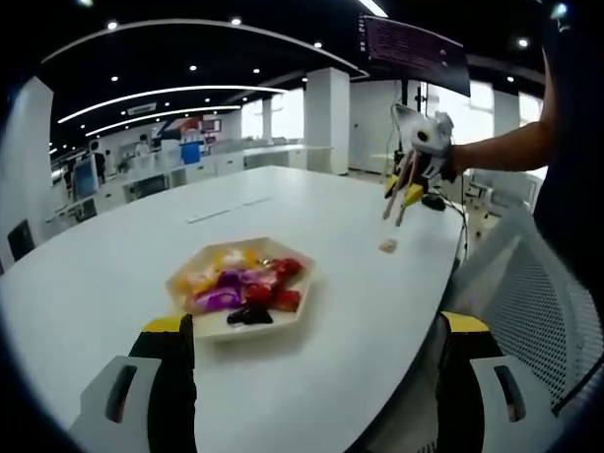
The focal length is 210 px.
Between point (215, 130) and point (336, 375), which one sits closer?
point (336, 375)

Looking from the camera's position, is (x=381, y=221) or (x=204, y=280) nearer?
(x=204, y=280)

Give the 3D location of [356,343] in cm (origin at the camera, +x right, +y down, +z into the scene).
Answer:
(5.9, 13.0, 20.0)

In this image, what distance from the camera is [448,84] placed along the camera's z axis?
0.62 metres

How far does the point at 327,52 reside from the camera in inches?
108.56

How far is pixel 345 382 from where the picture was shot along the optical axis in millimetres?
156

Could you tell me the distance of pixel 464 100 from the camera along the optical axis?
2.73 metres

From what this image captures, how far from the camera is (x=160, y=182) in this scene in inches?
109.03

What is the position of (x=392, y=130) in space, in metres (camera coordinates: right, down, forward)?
(2.058, -2.230, 4.108)

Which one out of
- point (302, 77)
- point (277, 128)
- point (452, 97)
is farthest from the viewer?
point (277, 128)

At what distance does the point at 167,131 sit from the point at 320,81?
4.69m

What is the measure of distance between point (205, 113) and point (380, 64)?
648.8 cm

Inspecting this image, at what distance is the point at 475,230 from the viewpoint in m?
2.03

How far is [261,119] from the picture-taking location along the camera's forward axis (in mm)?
5318

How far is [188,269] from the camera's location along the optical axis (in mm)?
285

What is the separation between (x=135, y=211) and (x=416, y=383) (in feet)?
3.25

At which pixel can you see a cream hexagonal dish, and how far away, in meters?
[220, 332], 0.191 meters

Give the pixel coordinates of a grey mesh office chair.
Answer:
(542,294)

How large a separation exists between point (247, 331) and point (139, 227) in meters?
0.56
